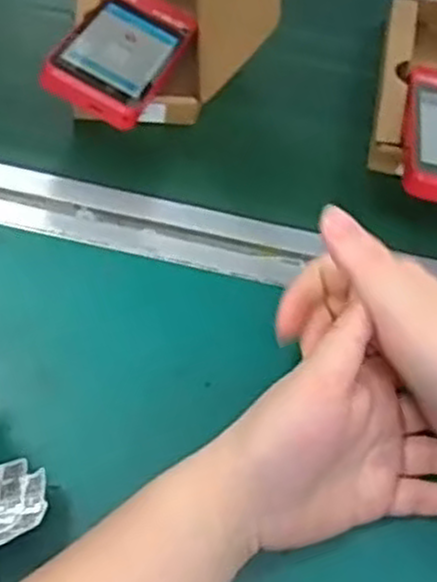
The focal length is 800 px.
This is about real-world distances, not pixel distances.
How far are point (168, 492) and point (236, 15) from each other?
0.29 meters

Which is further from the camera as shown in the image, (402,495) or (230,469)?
(402,495)

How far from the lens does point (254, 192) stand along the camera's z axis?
503 millimetres

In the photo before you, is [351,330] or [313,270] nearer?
[351,330]

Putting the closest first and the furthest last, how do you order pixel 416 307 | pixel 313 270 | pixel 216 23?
1. pixel 416 307
2. pixel 313 270
3. pixel 216 23

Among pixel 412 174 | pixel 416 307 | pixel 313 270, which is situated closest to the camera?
pixel 416 307

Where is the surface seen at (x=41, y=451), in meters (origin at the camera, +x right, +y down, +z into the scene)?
(-0.093, 0.084, 0.415)

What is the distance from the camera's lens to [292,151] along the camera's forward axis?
0.52 meters

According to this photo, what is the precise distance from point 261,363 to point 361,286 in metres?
0.10

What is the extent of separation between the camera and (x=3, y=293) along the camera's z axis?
0.45 meters

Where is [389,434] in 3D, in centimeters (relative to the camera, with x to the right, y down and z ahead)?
(8.3, 7.0, 40.0)

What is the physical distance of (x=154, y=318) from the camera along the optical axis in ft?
1.49

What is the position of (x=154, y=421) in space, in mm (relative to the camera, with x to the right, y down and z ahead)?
(-35, 70, 433)

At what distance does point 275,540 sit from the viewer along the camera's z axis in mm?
378

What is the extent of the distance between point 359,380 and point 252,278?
0.347 feet

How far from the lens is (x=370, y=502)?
40.3 centimetres

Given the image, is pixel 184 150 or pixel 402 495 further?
pixel 184 150

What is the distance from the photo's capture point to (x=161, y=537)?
1.167ft

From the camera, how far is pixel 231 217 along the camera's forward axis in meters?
0.49

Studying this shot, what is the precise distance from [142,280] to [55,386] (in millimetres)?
79

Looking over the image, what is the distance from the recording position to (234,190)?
0.50m

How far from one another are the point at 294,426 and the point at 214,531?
0.06 m
